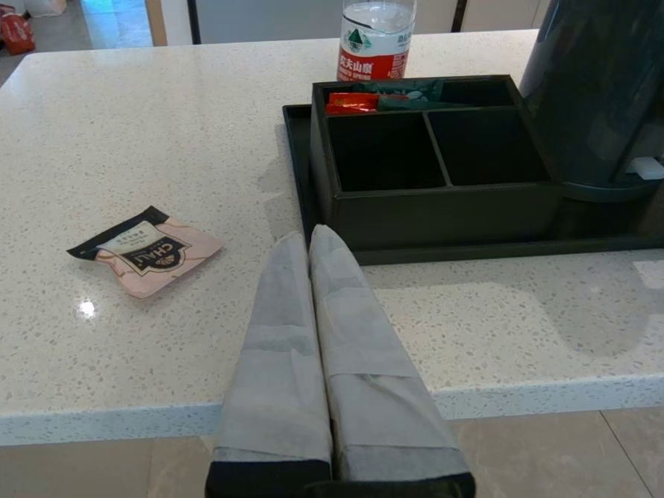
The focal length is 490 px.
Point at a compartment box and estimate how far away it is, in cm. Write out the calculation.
Position in the image: (432, 176)
Edges: (432, 109), (438, 244)
Size in pixels = √((438 - 432)² + (244 - 109)²) = 135 px
Actual size ≈ 9.9 cm
Depth = focal length · actual size / size in pixels = 490 · 9.9 / 135 = 35.9 cm
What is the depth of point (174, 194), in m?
0.44
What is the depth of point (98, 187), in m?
0.45
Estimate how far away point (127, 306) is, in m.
0.35
